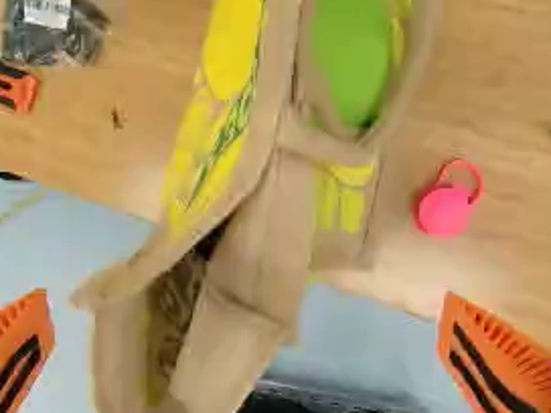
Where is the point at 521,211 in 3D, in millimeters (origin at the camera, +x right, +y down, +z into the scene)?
(249, 5, 509)

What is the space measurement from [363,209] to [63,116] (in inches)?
13.66

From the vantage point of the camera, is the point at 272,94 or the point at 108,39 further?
the point at 108,39

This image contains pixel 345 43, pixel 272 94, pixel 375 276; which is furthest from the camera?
pixel 375 276

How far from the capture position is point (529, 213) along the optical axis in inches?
19.99

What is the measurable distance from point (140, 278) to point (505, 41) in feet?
1.501

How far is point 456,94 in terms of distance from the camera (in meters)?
0.513

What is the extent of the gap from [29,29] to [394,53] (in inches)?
15.14

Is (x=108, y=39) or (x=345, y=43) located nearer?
(x=345, y=43)

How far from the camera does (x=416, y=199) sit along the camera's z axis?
0.514 metres

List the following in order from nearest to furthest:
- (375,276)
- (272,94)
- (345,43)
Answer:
(272,94) < (345,43) < (375,276)

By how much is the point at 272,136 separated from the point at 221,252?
77 millimetres

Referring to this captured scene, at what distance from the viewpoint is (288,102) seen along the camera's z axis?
0.231 metres

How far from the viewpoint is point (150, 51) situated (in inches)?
20.50

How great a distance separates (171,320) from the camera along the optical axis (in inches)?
11.09

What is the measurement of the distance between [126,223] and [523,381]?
120.8cm

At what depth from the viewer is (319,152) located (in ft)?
0.792

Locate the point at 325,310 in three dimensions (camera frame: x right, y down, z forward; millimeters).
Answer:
(118, 253, 1190)

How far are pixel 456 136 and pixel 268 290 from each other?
1.116ft

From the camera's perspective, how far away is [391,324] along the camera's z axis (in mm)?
1176

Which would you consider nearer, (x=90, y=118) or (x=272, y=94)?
(x=272, y=94)

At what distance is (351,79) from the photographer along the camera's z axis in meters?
0.436

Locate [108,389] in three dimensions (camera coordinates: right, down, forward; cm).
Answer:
(-8.4, 9.2, 23.9)
